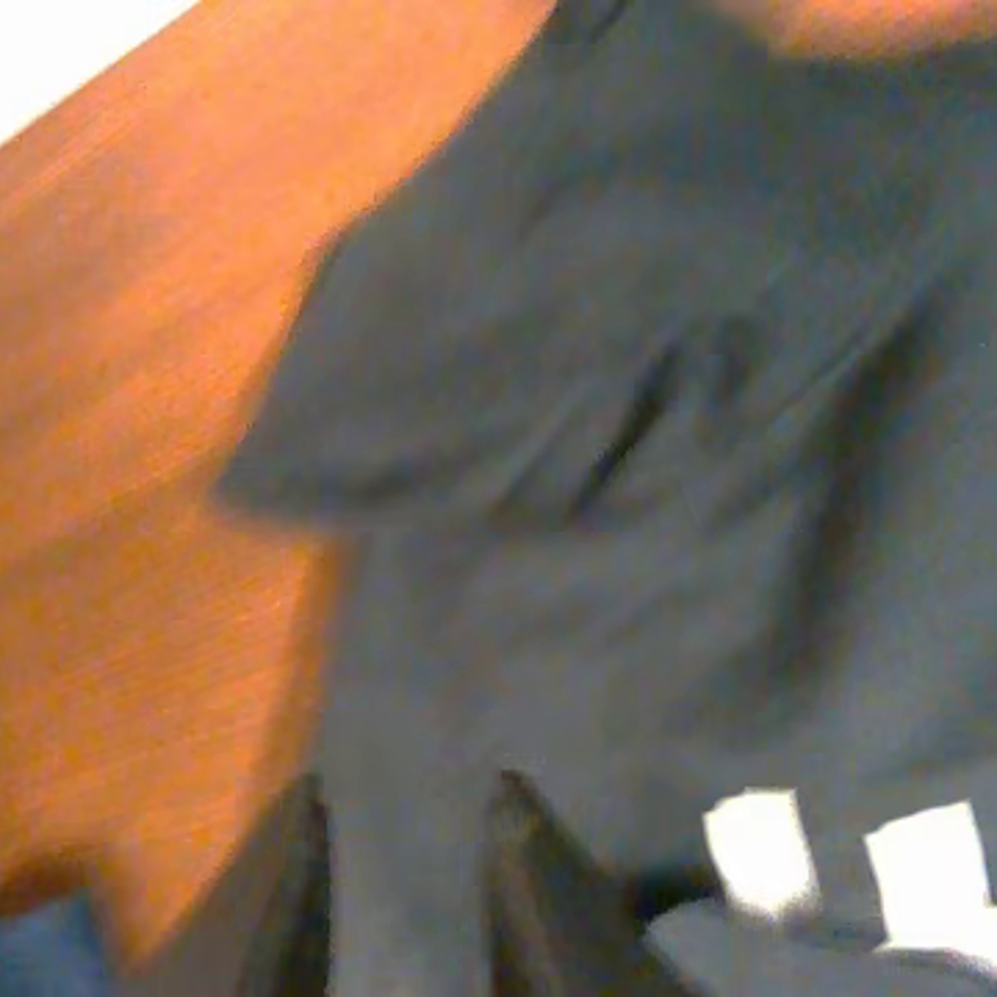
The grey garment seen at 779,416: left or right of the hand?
right
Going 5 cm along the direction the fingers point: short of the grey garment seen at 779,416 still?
yes
